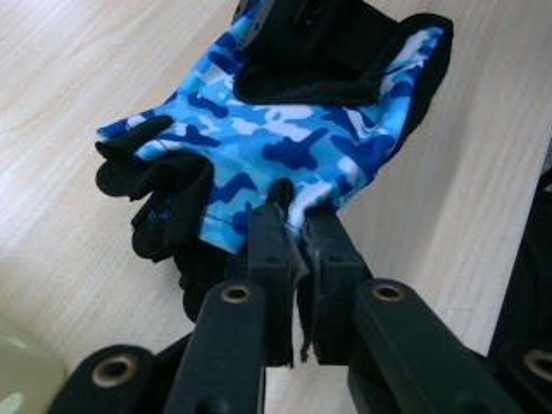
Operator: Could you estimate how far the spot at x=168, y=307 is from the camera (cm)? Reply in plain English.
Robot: Looks like 14.5 cm.
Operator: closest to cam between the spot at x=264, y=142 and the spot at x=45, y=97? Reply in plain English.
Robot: The spot at x=264, y=142, by the look of it.
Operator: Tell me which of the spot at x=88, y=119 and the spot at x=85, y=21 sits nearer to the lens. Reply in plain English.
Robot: Pretty sure it's the spot at x=88, y=119.
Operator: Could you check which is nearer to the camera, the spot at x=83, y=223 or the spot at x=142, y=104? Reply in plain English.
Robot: The spot at x=83, y=223, I think.
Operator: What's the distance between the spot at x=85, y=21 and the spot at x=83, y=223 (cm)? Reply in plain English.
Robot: About 15.8 cm apart.
